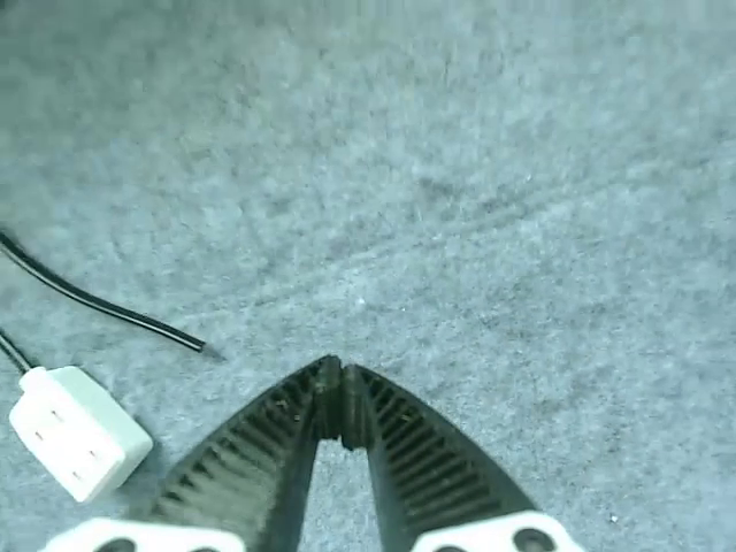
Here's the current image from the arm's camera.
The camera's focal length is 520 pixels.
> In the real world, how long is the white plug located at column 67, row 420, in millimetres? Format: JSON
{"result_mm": 57}
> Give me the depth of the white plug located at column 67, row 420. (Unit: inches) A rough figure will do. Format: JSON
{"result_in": 8}
